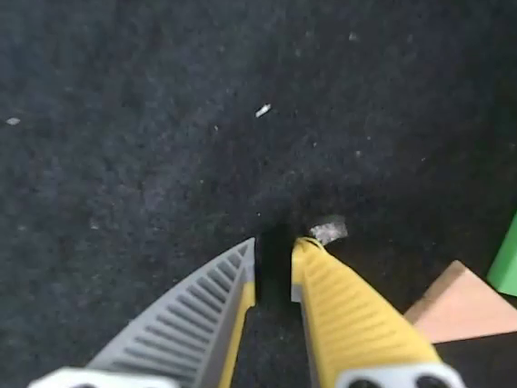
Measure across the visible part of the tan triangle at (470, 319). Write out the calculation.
True size ≈ 2.1 cm
Opposite edges: (453, 340), (495, 291)
Size in the image = √((495 − 453)² + (340 − 291)²) = 65 px
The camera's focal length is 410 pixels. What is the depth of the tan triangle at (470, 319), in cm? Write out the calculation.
Distance = focal length × true size / size in the image = 410 × 2.1 / 65 = 13.2 cm
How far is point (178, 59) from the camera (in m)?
0.112
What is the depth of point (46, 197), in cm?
12.1
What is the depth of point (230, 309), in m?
0.098
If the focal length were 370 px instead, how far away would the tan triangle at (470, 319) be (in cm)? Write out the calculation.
Distance = focal length × true size / size in the image = 370 × 2.1 / 65 = 12.0 cm
